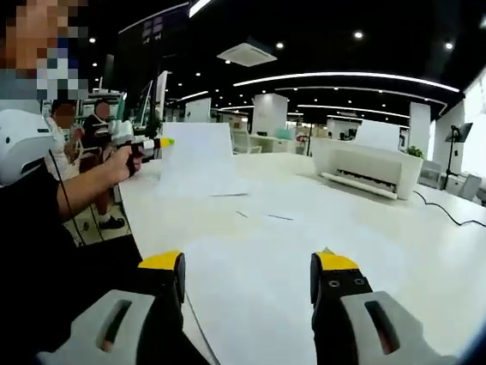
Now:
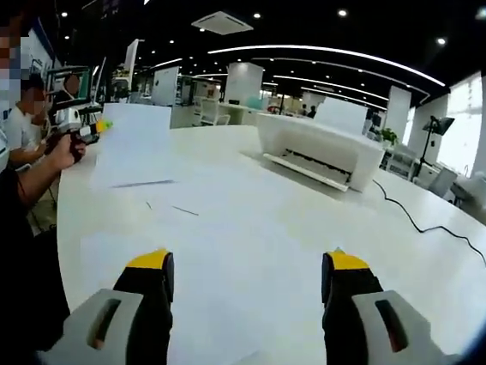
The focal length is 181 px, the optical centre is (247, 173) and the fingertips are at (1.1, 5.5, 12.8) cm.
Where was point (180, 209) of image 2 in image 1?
[273, 216]
